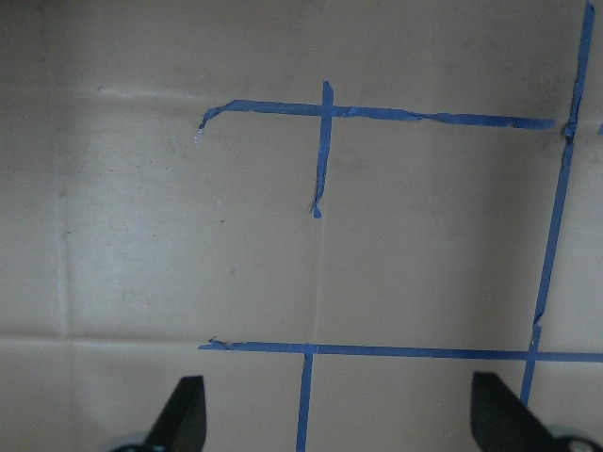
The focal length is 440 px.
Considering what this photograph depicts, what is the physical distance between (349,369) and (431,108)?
0.279 m

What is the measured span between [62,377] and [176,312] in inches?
5.57

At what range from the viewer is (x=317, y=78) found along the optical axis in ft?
1.329

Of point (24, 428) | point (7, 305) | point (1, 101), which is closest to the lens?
point (1, 101)

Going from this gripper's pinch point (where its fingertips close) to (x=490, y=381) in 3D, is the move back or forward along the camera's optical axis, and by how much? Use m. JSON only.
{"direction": "back", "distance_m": 0.025}

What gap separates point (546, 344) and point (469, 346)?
85 millimetres

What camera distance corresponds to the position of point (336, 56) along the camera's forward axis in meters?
0.402

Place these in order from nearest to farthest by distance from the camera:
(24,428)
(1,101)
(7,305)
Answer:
(1,101) → (7,305) → (24,428)

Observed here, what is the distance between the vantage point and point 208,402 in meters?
0.468

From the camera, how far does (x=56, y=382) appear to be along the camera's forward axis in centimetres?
45.7

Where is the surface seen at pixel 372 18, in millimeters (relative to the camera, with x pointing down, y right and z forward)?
(-188, 62, 396)

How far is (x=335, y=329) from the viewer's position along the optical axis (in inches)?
17.98

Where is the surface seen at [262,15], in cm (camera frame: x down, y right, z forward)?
(-18.9, -3.7, 39.2)

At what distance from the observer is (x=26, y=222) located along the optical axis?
0.422 meters

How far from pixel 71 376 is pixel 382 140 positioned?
40.0cm

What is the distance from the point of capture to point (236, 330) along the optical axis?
0.452m

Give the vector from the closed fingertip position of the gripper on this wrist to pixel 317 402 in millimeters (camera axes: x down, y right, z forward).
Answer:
(133, 4, 313)

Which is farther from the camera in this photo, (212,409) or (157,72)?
(212,409)

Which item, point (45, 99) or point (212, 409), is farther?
point (212, 409)

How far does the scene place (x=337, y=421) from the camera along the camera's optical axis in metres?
0.479

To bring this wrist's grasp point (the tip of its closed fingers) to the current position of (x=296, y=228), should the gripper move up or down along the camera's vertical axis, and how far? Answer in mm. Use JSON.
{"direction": "up", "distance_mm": 55}

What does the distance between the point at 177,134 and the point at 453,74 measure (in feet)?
0.865

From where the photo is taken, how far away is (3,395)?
1.501 ft

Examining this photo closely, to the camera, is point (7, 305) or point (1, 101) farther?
point (7, 305)

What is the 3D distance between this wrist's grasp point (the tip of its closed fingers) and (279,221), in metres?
0.280

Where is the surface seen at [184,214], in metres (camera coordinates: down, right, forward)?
(-0.011, -0.116, 0.426)

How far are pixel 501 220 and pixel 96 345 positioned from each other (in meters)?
0.431
